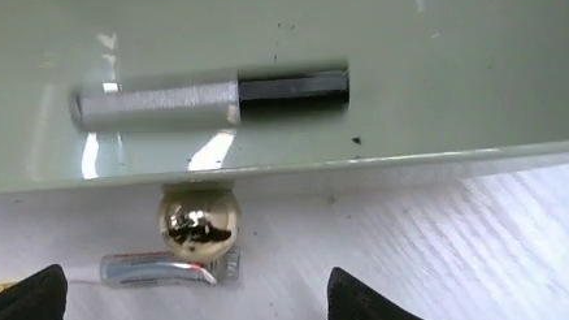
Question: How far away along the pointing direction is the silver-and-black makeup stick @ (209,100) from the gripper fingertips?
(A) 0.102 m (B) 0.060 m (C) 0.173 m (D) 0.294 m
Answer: B

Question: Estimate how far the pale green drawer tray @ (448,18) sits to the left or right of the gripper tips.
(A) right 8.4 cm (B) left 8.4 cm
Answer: A

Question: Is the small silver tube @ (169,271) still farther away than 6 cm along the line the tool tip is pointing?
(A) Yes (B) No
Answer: B

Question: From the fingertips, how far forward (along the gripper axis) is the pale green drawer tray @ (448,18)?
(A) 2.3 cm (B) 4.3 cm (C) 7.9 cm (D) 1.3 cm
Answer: C

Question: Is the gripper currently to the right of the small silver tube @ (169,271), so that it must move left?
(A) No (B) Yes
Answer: B

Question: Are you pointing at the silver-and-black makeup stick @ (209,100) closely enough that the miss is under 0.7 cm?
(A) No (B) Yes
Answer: A

